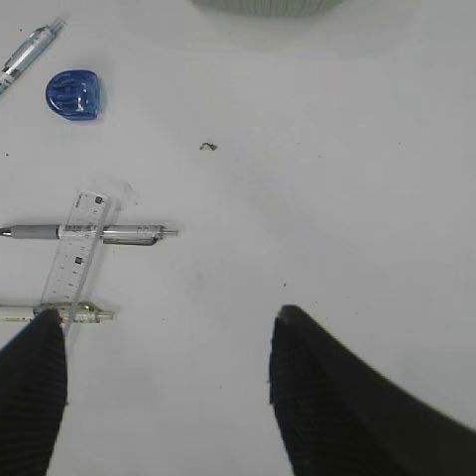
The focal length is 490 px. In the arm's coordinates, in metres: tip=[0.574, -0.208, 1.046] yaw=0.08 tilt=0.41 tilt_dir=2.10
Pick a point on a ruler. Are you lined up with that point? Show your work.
Ruler: at (89, 210)
Where the gripper would land: (219, 232)
Offset right in the picture ≈ -0.102 m
Offset up in the picture ≈ 0.017 m
Picture right, in the arm's axes = (cos(yaw), sin(yaw)) = (cos(0.08), sin(0.08)) = (0.997, 0.080)
Picture up, in the arm's axes = (-sin(yaw), cos(yaw)) = (-0.080, 0.997)
Move = offset right × picture right + offset up × picture up = -0.102 × (0.997, 0.080) + 0.017 × (-0.080, 0.997) = (-0.103, 0.009) m
New position = tip + move = (0.574, -0.208) + (-0.103, 0.009) = (0.471, -0.199) m
Distance to move = √((-0.103)² + 0.009²) = 0.103 m
Lined up (within 0.02 m)? 0.103 ≥ 0.02, so no
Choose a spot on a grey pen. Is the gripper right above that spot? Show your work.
Grey pen: at (41, 39)
Where the gripper would land: (219, 232)
Offset right in the picture ≈ -0.145 m
Offset up in the picture ≈ 0.154 m
Picture right, in the arm's axes = (cos(yaw), sin(yaw)) = (cos(0.08), sin(0.08)) = (0.997, 0.080)
Picture up, in the arm's axes = (-sin(yaw), cos(yaw)) = (-0.080, 0.997)
Move = offset right × picture right + offset up × picture up = -0.145 × (0.997, 0.080) + 0.154 × (-0.080, 0.997) = (-0.157, 0.142) m
New position = tip + move = (0.574, -0.208) + (-0.157, 0.142) = (0.417, -0.066) m
Distance to move = √((-0.157)² + 0.142²) = 0.212 m
Lined up (within 0.02 m)? 0.212 ≥ 0.02, so no
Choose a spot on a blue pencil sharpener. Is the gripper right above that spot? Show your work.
Blue pencil sharpener: at (71, 89)
Where the gripper would land: (219, 232)
Offset right in the picture ≈ -0.116 m
Offset up in the picture ≈ 0.111 m
Picture right, in the arm's axes = (cos(yaw), sin(yaw)) = (cos(0.08), sin(0.08)) = (0.997, 0.080)
Picture up, in the arm's axes = (-sin(yaw), cos(yaw)) = (-0.080, 0.997)
Move = offset right × picture right + offset up × picture up = -0.116 × (0.997, 0.080) + 0.111 × (-0.080, 0.997) = (-0.125, 0.101) m
New position = tip + move = (0.574, -0.208) + (-0.125, 0.101) = (0.449, -0.107) m
Distance to move = √((-0.125)² + 0.101²) = 0.161 m
Lined up (within 0.02 m)? 0.161 ≥ 0.02, so no
